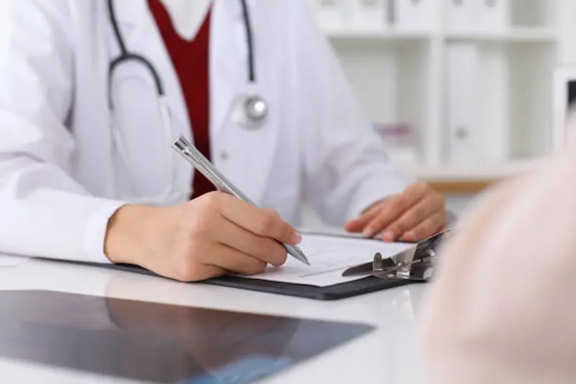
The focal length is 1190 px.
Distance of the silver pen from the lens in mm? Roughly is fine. About 877 mm.
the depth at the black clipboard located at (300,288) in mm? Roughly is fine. About 793 mm.
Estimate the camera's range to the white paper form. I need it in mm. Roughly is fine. About 907 mm.
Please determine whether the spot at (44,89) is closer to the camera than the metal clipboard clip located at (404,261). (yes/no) No.
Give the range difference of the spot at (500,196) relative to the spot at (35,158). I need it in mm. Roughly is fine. About -597 mm.
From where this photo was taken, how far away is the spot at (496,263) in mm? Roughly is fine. About 465 mm.
